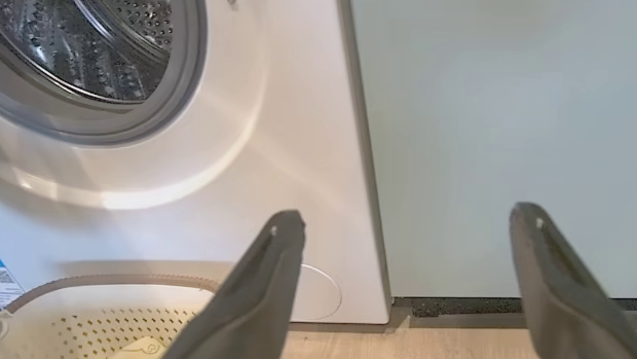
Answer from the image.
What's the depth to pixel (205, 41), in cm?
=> 51.0 cm
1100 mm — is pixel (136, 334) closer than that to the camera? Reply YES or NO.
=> YES
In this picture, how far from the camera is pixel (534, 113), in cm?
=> 45.0 cm
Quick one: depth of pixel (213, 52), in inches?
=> 20.2 in
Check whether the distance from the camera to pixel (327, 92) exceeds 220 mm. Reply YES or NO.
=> YES
